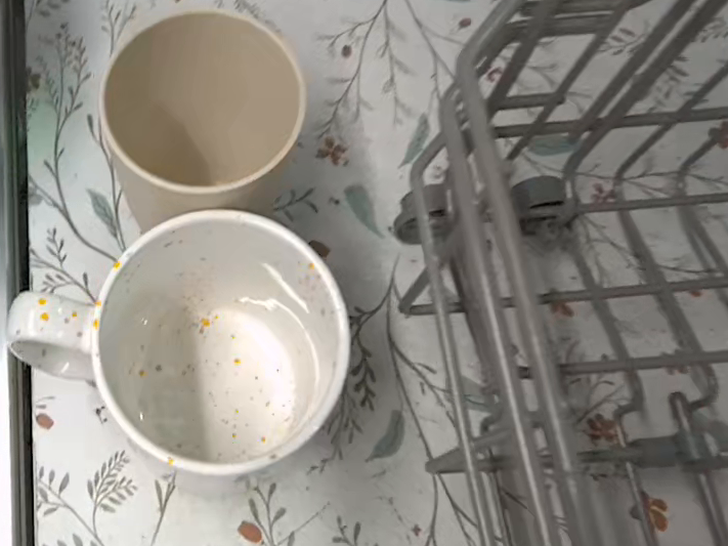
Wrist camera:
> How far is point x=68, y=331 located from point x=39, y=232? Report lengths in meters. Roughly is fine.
approximately 0.12 m
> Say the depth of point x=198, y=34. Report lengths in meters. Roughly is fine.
approximately 0.27 m
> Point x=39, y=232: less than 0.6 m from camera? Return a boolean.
true
